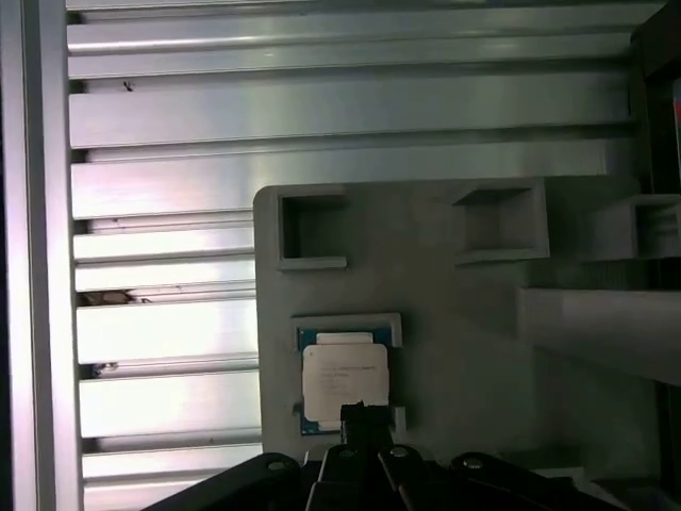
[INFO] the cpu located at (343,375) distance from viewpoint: 211mm
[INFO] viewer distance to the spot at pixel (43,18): 235mm
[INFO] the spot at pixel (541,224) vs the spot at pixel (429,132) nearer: the spot at pixel (541,224)
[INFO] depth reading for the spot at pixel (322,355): 212mm
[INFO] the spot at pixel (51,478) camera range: 225mm
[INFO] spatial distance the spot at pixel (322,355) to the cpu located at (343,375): 14mm
